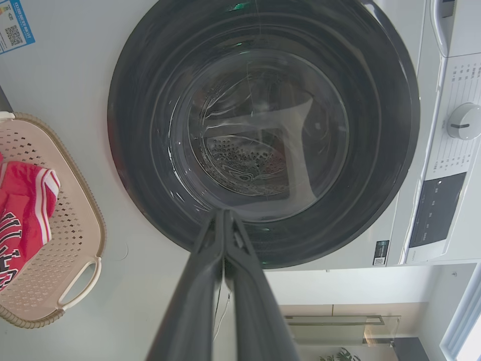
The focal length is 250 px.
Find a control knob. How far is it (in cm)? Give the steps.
Position in the image: (467, 120)
Endpoints: (461, 139), (473, 103)
Apparent span = sqrt((473 - 461)**2 + (139 - 103)**2) = 38 px
Physical span ~ 5.2 cm
Distance from the camera = focal length * physical span / apparent span = 250 * 5.2 / 38 = 34.2 cm
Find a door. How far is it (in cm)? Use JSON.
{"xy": [264, 130], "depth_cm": 42.5}
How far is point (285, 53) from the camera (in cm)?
34.1
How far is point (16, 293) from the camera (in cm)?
38.8
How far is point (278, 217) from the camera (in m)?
0.452
